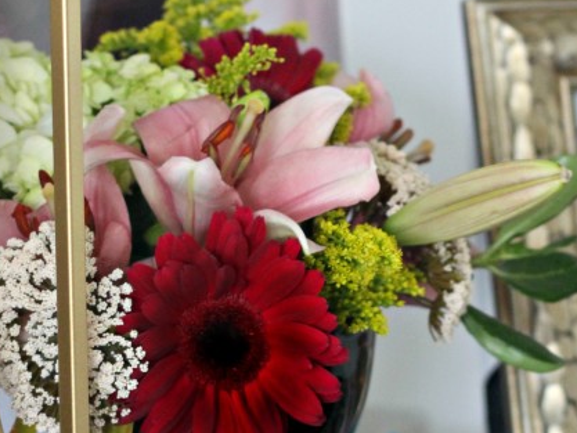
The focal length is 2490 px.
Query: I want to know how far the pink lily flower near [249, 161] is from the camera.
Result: 38.7 inches.
